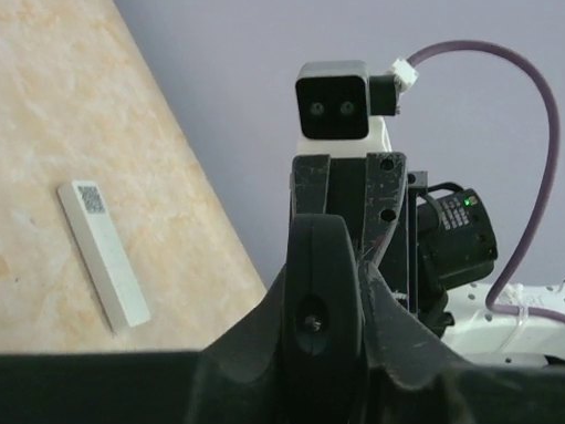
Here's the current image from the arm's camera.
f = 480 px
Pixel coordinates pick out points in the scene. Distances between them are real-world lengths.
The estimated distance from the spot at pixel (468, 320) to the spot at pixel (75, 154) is 16.7 in.
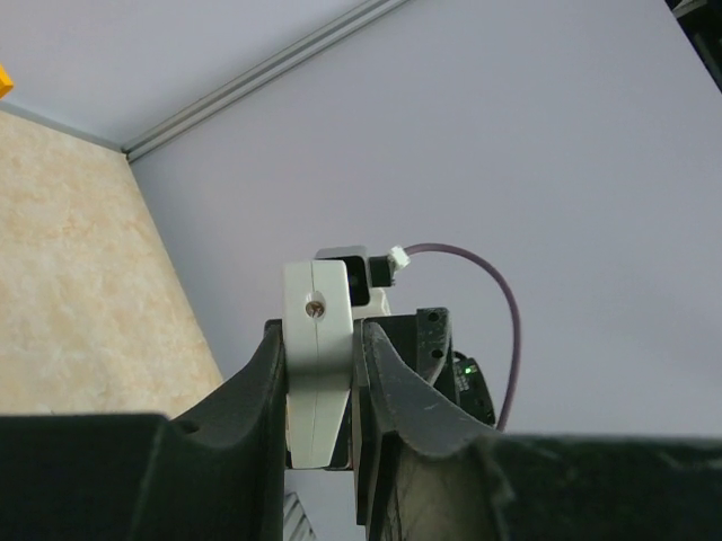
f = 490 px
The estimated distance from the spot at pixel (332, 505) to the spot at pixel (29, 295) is 25.3 in.
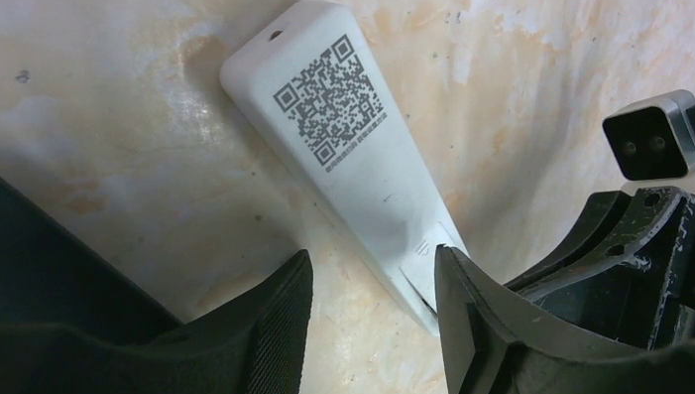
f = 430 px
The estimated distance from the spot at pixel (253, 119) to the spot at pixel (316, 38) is 1.0 in.
